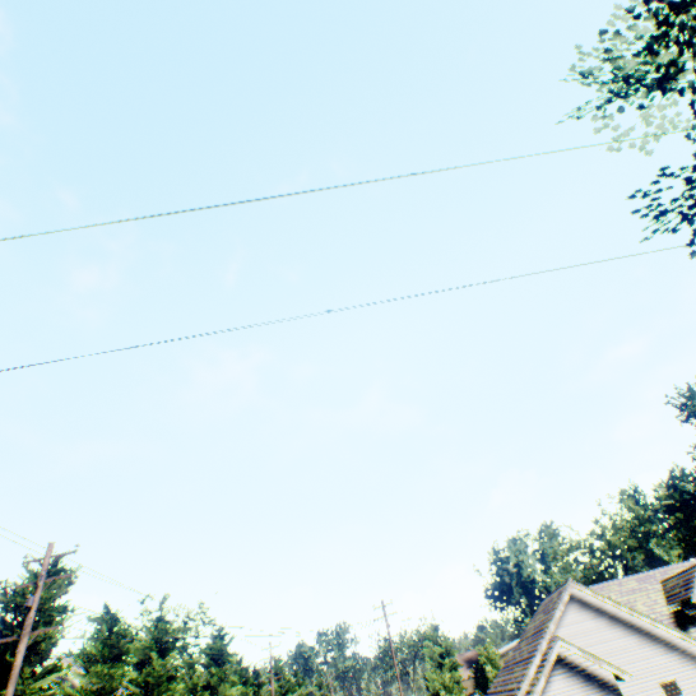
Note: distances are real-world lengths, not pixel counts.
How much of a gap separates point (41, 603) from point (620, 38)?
25103 mm

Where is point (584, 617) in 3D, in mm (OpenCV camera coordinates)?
(13374, 15253, 21612)

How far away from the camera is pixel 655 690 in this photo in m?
19.2

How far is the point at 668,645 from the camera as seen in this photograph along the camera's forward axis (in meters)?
20.3

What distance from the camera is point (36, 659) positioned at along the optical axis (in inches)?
616

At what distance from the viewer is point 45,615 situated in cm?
1658

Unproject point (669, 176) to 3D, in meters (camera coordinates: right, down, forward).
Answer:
(4.92, -2.58, 6.13)

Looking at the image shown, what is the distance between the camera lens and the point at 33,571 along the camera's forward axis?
1747 centimetres

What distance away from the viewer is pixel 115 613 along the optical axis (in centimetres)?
2113

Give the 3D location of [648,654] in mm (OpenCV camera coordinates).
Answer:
(16043, 16395, 20195)

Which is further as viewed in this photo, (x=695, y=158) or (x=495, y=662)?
(x=495, y=662)

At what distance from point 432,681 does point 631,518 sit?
143ft

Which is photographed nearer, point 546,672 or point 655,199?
point 655,199

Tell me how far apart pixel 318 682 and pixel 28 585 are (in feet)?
265

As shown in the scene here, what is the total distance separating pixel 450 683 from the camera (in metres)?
41.5

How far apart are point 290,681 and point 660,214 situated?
2617 inches

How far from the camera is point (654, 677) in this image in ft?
64.1

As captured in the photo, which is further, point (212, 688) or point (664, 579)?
point (212, 688)

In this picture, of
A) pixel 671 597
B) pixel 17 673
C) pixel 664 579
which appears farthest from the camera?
pixel 664 579

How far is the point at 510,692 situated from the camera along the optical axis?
2064cm

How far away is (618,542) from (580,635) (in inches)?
2279

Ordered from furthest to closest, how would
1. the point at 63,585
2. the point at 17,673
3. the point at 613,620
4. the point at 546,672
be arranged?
1. the point at 613,620
2. the point at 546,672
3. the point at 63,585
4. the point at 17,673

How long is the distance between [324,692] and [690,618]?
248 ft
